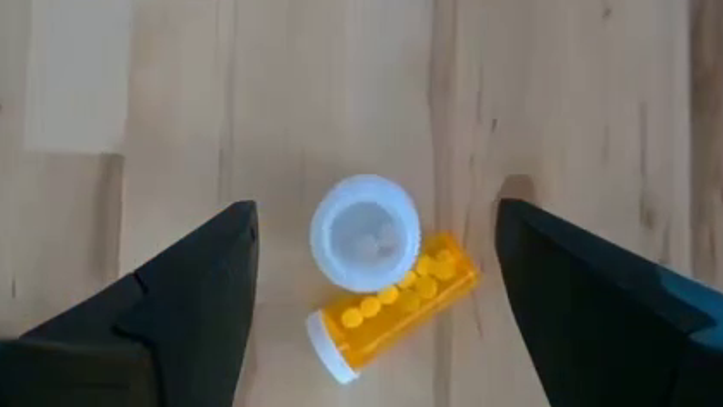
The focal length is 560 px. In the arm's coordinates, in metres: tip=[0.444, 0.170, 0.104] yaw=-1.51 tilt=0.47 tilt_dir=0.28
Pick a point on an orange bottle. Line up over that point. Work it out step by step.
Orange bottle: pixel (395, 302)
Where the gripper would land: (390, 206)
Offset right in the image ≈ 0.001 m
Offset up in the image ≈ -0.034 m
Image right, in the arm's axes = (cos(yaw), sin(yaw)) = (cos(-1.51), sin(-1.51)) = (0.061, -0.998)
Image up, in the arm's axes = (-sin(yaw), cos(yaw)) = (0.998, 0.061)
Move = offset right × image right + offset up × image up = 0.001 × (0.061, -0.998) + (-0.034) × (0.998, 0.061) = (-0.034, -0.003) m
Target = tip + move = (0.444, 0.170) + (-0.034, -0.003) = (0.410, 0.167) m
Length of the move = √((-0.034)² + (-0.003)²) = 0.034 m
Already lined up (within 0.02 m)? 0.034 ≥ 0.02, so no
